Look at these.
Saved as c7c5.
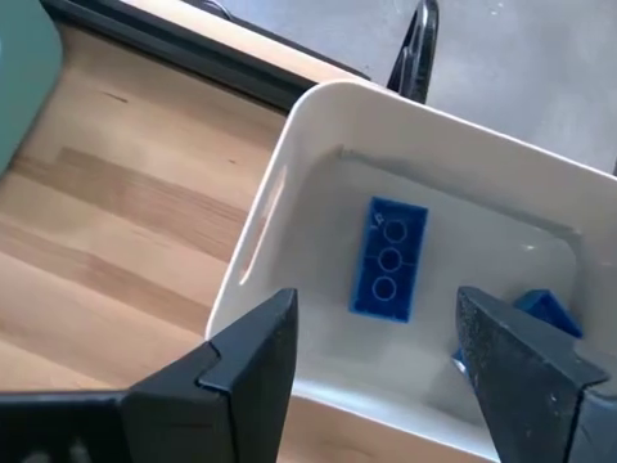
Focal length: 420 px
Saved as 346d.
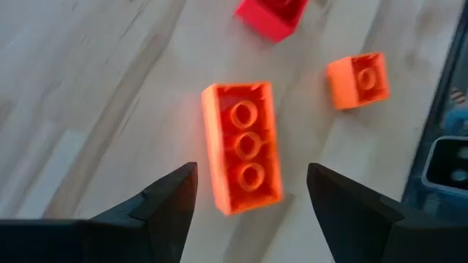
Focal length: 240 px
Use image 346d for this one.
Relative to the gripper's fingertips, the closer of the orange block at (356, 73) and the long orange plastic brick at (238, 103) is the long orange plastic brick.
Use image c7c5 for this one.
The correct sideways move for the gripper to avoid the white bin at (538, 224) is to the left.
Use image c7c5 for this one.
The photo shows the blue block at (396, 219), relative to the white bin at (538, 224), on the left.
